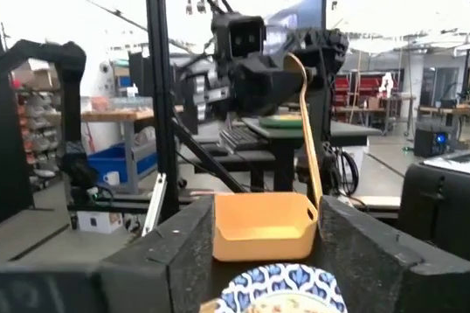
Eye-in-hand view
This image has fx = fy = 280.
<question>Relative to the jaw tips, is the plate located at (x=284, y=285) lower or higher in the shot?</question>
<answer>Lower.</answer>
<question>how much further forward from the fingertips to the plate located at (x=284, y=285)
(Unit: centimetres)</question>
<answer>21.2 centimetres.</answer>
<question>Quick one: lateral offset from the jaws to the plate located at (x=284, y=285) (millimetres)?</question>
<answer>47 millimetres to the right.</answer>
